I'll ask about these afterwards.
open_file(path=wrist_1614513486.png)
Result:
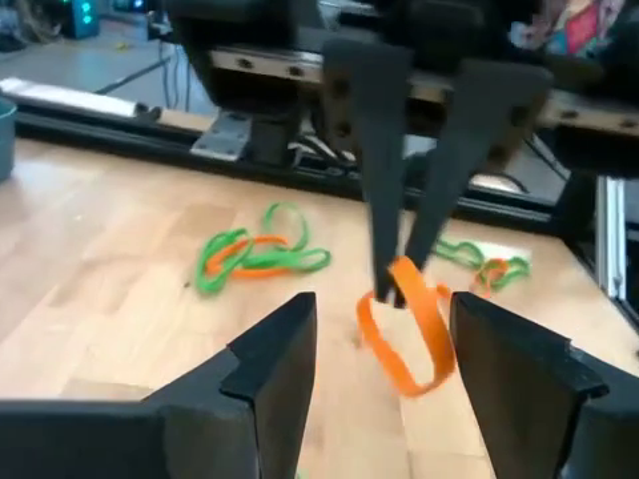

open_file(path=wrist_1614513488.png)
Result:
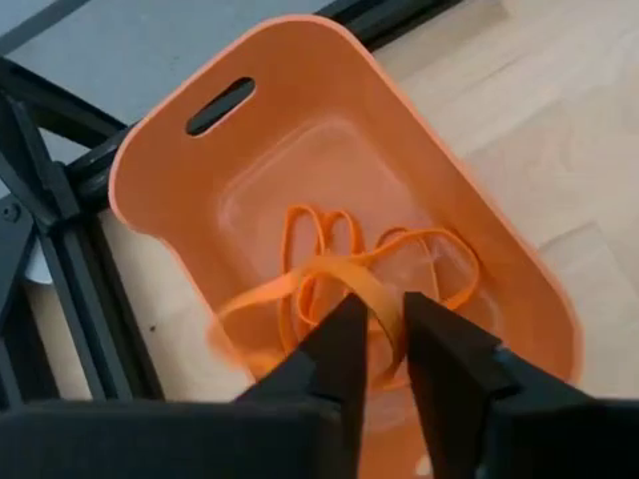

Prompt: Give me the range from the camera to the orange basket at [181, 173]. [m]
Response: 0.177

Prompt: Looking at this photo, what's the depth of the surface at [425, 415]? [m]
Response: 0.086

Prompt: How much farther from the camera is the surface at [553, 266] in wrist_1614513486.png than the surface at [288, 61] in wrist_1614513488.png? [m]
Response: 0.278

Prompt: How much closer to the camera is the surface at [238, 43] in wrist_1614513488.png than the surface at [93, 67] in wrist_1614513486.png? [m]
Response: 3.456

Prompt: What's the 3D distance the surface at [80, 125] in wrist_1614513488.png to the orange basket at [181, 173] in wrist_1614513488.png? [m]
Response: 0.120

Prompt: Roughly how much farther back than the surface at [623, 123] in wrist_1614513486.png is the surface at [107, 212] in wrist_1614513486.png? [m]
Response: 0.240

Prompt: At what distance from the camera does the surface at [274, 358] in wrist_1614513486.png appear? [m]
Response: 0.071

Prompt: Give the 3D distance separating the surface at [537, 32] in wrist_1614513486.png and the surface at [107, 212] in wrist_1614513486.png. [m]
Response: 0.356

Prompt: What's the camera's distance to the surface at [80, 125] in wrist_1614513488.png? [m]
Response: 0.255

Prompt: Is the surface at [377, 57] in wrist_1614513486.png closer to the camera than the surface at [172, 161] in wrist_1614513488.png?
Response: yes

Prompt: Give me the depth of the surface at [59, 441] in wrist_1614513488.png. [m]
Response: 0.037

